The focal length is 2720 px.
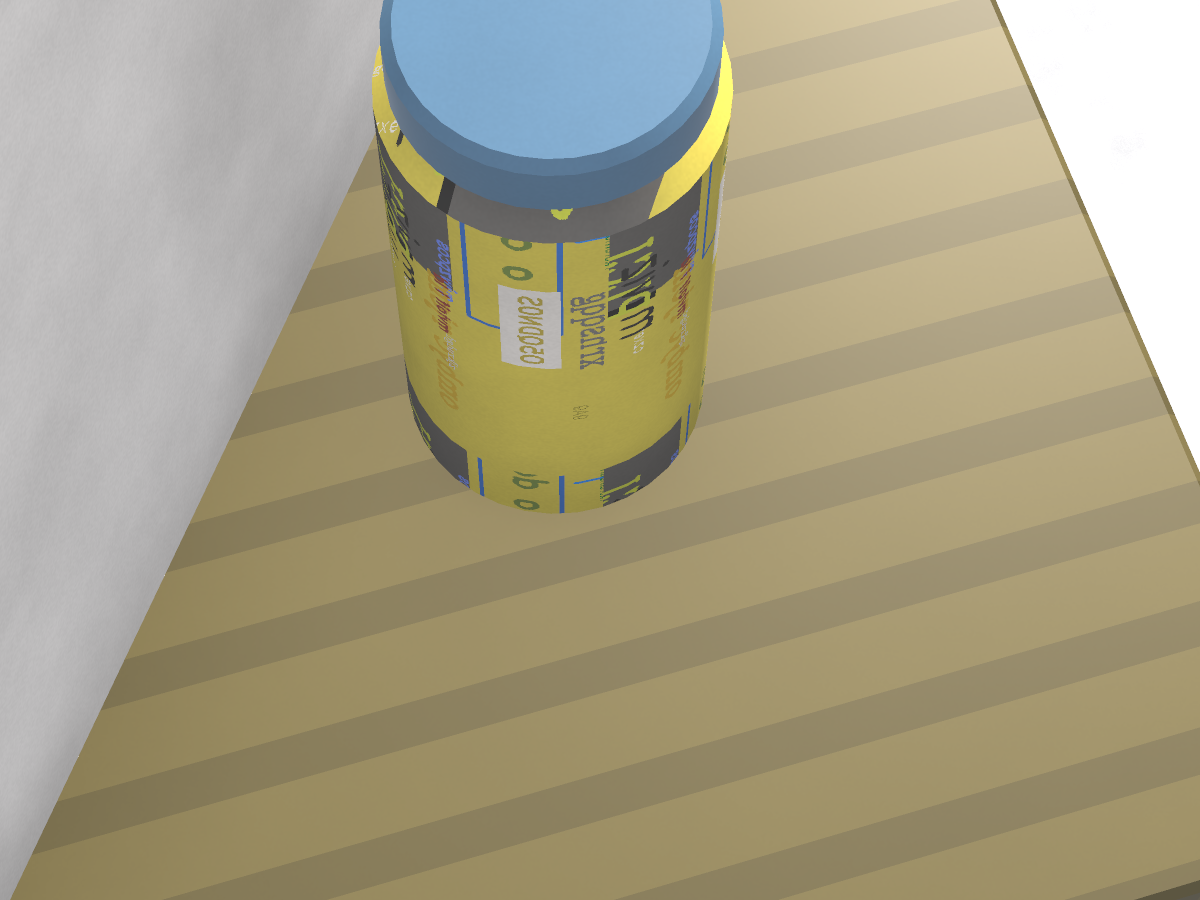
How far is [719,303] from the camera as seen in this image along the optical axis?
0.587 meters

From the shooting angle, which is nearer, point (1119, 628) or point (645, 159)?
point (645, 159)

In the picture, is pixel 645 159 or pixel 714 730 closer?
pixel 645 159

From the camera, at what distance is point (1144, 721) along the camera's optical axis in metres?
0.548

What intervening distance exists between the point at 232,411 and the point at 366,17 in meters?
0.087

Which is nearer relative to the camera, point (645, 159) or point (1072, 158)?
point (645, 159)

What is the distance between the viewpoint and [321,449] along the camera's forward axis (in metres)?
0.571

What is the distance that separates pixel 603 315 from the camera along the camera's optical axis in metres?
0.482

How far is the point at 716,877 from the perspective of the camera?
1.751ft

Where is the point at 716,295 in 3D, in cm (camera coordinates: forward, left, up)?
(58.7, -2.5, 3.3)

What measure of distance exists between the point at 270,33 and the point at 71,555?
0.104m

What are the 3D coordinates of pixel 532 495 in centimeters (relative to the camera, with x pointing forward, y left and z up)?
(55.2, 1.4, -0.9)

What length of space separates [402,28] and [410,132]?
17mm

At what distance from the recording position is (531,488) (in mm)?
549

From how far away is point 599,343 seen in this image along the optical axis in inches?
19.35

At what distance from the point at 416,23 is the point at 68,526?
114 millimetres

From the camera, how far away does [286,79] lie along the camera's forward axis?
52.7cm
